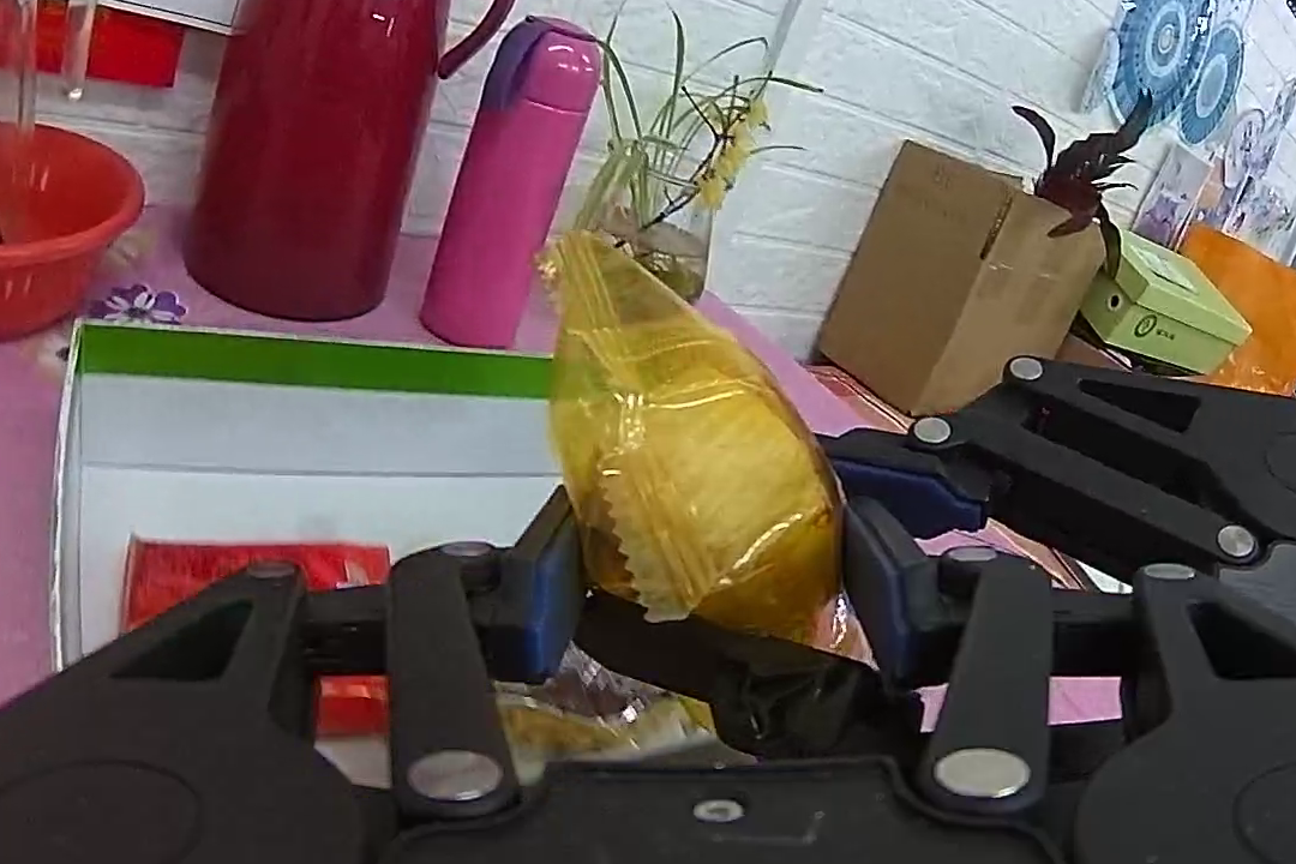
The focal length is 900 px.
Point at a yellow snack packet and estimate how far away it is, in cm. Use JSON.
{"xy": [687, 442], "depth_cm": 11.9}
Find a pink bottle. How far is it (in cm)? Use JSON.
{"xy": [513, 190], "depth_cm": 49.3}
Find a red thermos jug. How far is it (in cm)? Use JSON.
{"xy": [351, 70], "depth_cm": 44.5}
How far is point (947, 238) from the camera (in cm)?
85.8
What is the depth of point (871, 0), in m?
0.787
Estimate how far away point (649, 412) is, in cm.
12.1
